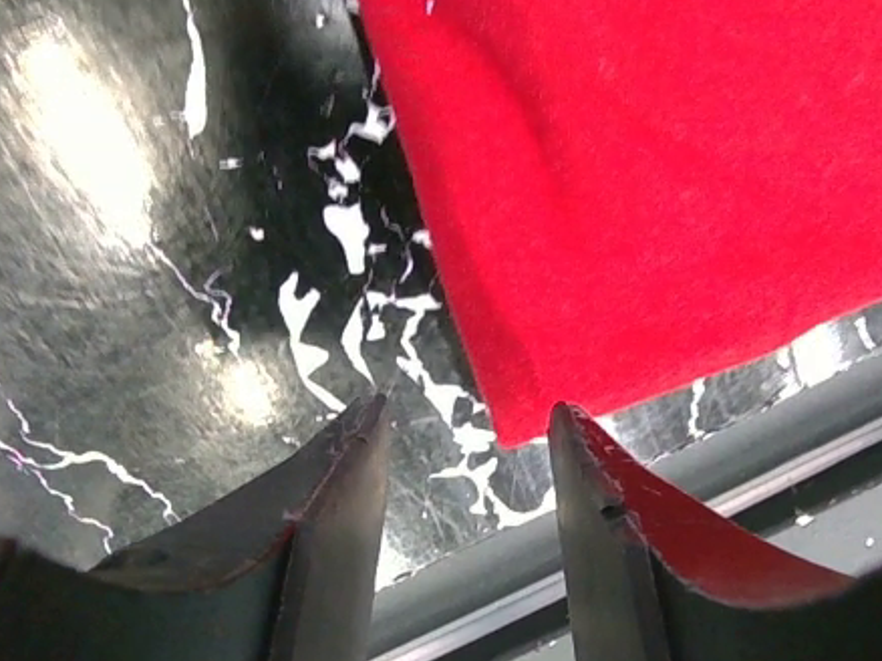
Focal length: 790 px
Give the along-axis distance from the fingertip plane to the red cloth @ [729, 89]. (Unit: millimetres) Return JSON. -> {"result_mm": 43}
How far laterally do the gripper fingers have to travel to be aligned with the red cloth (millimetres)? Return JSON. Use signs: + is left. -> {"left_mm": -47}
